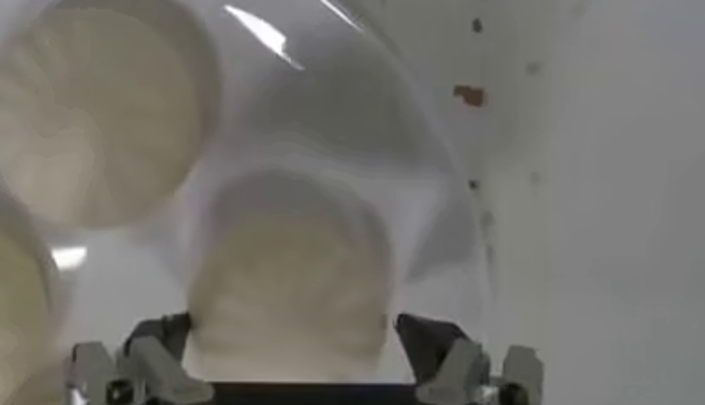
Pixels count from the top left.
- Pick the farther one: pixel <511, 167> or pixel <91, 98>. Use a full sentence.
- Of the pair pixel <511, 167> and pixel <91, 98>, the one farther out is pixel <511, 167>.
- Pick the farther one: pixel <575, 247> or pixel <202, 144>. Use a full sentence.
- Of the pair pixel <575, 247> and pixel <202, 144>, the one farther out is pixel <575, 247>.
- Pick the farther one: pixel <665, 93> or pixel <409, 75>. Use a full sentence.
- Of the pair pixel <665, 93> and pixel <409, 75>, the one farther out is pixel <665, 93>.
- What's the spatial distance between pixel <91, 98> and pixel <202, 144>? No need to be exact. Use a full sentence.
- Pixel <202, 144> lies at a distance from pixel <91, 98> of about 46 millimetres.
- What distance separates pixel <526, 20> from the camera? No need to be exact. Use a full sentence.
- The estimated depth of pixel <526, 20> from the camera is 271 millimetres.
